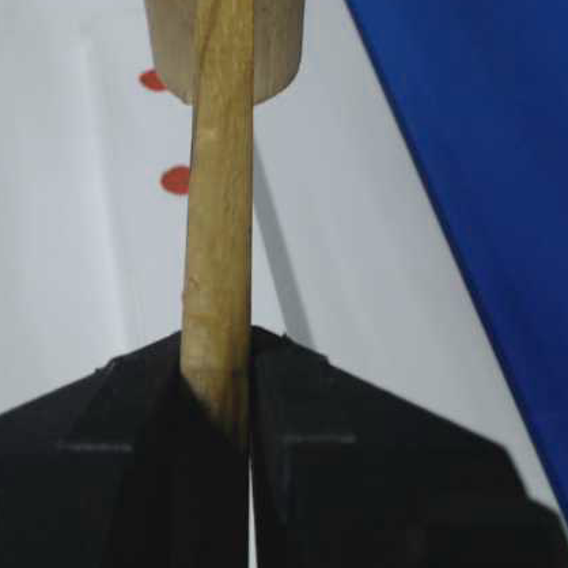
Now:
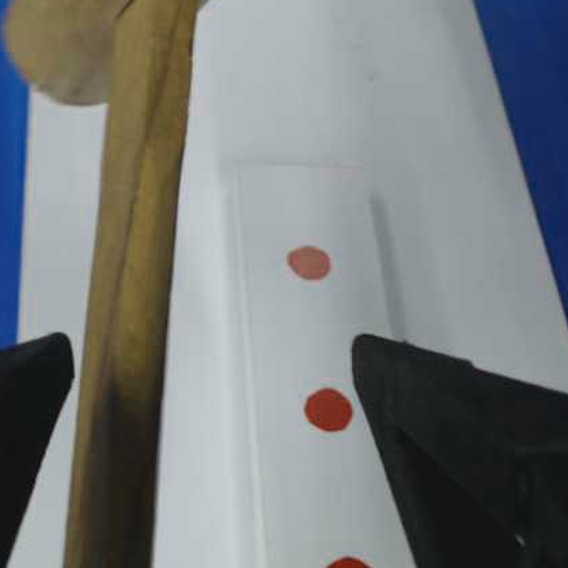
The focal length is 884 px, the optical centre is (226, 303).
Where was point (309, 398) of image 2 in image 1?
[164, 174]
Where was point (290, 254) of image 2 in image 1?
[141, 76]
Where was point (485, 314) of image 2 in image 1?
[320, 113]
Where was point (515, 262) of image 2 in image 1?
[344, 73]
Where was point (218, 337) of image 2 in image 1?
[91, 152]
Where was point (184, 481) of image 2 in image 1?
[70, 256]
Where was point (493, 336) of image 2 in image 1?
[328, 127]
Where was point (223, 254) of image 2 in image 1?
[92, 93]
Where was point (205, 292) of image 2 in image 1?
[79, 122]
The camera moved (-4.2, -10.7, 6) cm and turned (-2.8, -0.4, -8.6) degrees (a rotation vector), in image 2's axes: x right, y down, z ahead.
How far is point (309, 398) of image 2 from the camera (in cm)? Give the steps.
In image 1: (164, 174)
Lens distortion: small
Without the rotation = (164, 174) rotated by (2.8, 0.4, 8.6) degrees = (193, 122)
Disparity in y = 122 − 398 = -276 px
Pixels from centre = 122 − 303 = -181 px
Depth = (focal length × move down − pixels from centre × move ahead) ÷ disparity = (884 × (-10.7) − (-181) × 6) ÷ (-276) = (-9458.8 − (-1086)) ÷ (-276) = -8372.8 ÷ (-276) = 30.3 cm
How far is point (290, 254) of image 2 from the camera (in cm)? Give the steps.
In image 1: (141, 76)
Lens distortion: small
Without the rotation = (141, 76) rotated by (2.8, 0.4, 8.6) degrees = (185, 20)
Disparity in y = 20 − 254 = -234 px
Pixels from centre = 20 − 303 = -283 px
Depth = (focal length × move down − pixels from centre × move ahead) ÷ disparity = (884 × (-10.7) − (-283) × 6) ÷ (-234) = (-9458.8 − (-1698)) ÷ (-234) = -7760.8 ÷ (-234) = 33.2 cm
